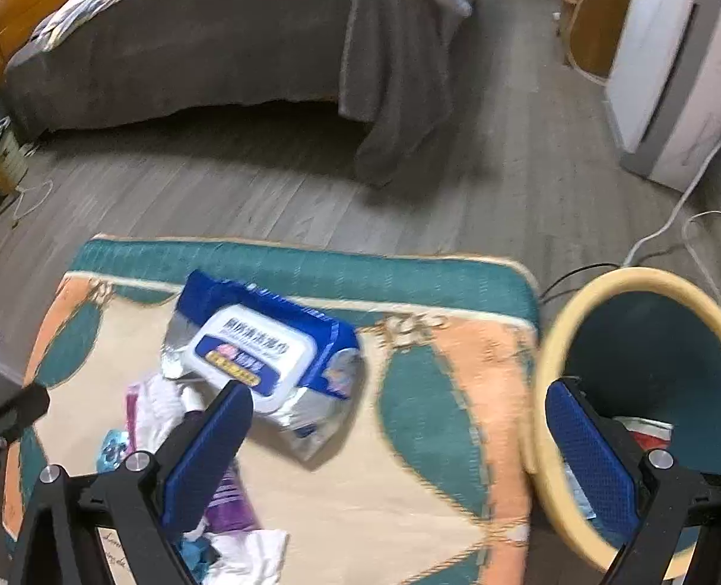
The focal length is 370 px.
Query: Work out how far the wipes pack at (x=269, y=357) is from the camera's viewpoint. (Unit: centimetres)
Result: 23.8 centimetres
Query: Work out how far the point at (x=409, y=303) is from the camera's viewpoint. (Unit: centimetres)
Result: 28.0 centimetres
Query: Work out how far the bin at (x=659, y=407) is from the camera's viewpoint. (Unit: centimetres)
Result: 30.3 centimetres
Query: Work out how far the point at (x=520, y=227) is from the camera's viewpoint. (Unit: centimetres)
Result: 62.4 centimetres
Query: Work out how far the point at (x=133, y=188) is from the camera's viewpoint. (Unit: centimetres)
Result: 79.6 centimetres
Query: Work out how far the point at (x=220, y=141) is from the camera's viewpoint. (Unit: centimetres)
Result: 84.9 centimetres
